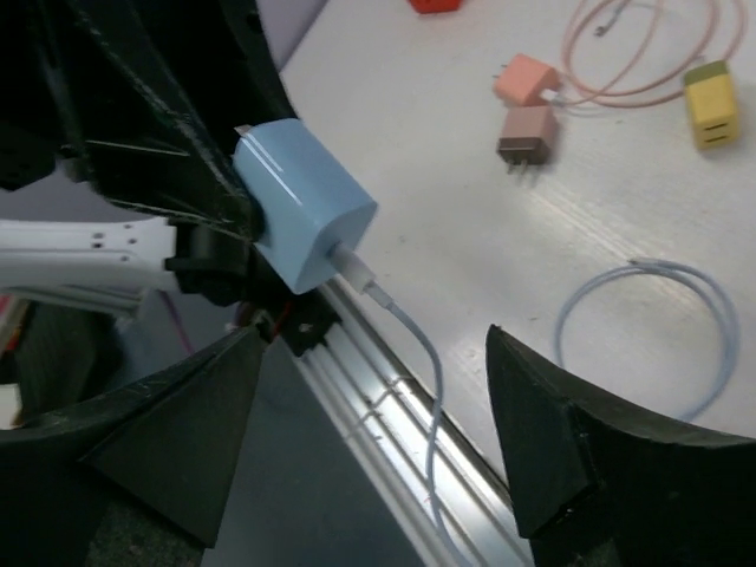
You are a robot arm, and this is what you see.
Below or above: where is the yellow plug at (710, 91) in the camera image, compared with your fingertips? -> above
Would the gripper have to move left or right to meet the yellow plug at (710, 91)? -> right
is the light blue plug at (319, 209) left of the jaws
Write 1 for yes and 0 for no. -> 1
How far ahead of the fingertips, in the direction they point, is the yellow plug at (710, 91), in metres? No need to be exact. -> 0.22m
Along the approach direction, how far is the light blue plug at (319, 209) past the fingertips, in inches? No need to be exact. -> 1in
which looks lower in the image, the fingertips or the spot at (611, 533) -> the spot at (611, 533)
